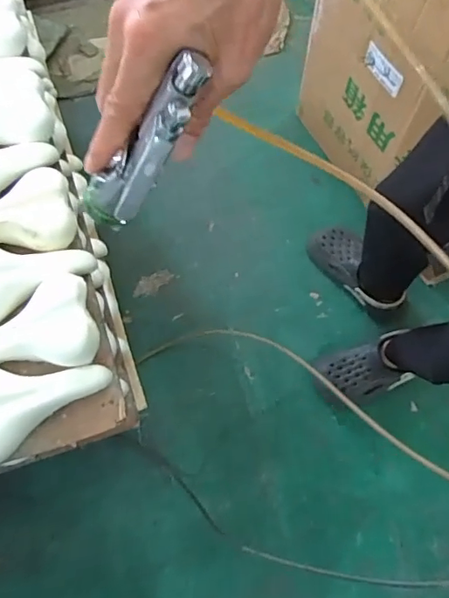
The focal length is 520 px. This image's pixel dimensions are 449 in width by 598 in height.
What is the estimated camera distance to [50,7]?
1.655 metres

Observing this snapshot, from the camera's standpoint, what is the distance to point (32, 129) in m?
1.040

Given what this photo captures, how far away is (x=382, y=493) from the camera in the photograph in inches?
46.14

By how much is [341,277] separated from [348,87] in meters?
0.438

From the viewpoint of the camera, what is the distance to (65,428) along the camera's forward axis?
91.5 centimetres

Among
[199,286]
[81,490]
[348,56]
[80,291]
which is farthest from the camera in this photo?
[199,286]

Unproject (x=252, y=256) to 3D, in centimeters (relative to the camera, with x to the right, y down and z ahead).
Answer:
(7.4, -11.3, 137.2)

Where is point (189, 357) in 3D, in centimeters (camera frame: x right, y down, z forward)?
(-8.6, 14.2, 128.5)

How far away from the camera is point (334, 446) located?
3.989 ft

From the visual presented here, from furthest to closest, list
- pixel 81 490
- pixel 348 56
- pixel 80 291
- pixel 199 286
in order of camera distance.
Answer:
pixel 199 286
pixel 81 490
pixel 348 56
pixel 80 291

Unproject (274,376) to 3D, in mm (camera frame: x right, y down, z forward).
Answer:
(120, 186, 1273)

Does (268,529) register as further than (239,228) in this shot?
No

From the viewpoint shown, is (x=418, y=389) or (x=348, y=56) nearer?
(x=348, y=56)

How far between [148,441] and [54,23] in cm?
133.4

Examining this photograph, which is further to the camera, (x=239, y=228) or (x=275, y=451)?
(x=239, y=228)

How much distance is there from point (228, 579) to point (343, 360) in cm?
52.6

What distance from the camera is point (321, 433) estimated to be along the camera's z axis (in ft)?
4.031

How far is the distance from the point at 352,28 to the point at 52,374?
875 mm

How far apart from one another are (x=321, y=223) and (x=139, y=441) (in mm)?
709

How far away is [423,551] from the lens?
1.121 meters

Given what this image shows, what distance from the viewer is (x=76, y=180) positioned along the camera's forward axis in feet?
3.879

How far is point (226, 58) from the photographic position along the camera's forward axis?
272 millimetres

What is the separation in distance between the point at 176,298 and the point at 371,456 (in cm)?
59.1
